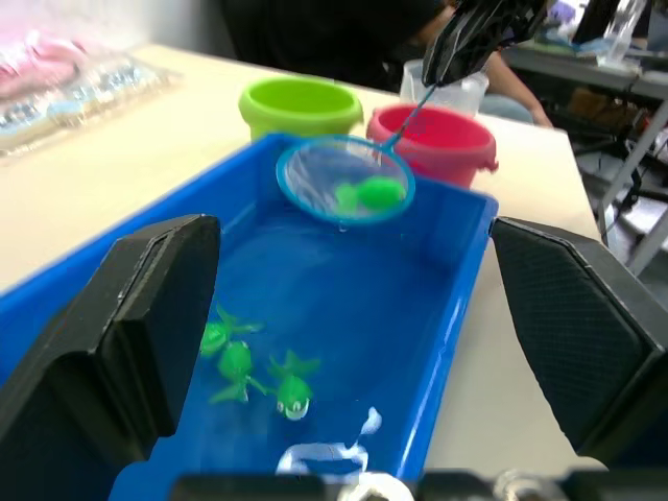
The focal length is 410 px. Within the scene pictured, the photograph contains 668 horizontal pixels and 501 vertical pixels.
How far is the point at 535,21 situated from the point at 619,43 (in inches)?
40.50

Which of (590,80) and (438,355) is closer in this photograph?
(438,355)

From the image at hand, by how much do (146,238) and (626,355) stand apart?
0.258ft

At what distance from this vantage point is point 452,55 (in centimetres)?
26.7

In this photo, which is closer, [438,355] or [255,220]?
[438,355]

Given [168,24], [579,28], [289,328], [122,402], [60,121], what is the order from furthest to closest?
[579,28]
[168,24]
[60,121]
[289,328]
[122,402]

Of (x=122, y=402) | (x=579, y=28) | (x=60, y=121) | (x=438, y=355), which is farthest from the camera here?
(x=579, y=28)

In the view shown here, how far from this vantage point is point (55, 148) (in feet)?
1.53

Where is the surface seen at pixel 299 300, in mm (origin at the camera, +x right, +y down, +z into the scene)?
(-23, 36, 288)

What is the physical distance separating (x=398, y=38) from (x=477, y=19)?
71.8cm

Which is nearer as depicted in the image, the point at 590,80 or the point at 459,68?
the point at 459,68

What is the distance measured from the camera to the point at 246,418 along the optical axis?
0.695 ft

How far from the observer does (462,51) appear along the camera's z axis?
26.5 cm

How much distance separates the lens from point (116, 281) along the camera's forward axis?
62mm

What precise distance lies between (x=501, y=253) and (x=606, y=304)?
1.36 inches

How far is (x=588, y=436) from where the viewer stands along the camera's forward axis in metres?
0.07

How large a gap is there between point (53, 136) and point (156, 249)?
52.8 centimetres

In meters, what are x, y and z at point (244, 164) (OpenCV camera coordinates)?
(-0.065, -0.064, 0.307)

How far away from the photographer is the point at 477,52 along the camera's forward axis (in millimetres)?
273

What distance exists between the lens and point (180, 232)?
7.4 cm

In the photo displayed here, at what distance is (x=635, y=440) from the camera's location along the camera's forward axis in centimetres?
5.9

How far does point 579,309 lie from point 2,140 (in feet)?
1.85

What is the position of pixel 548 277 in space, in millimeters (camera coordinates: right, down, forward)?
(40, 5, 75)
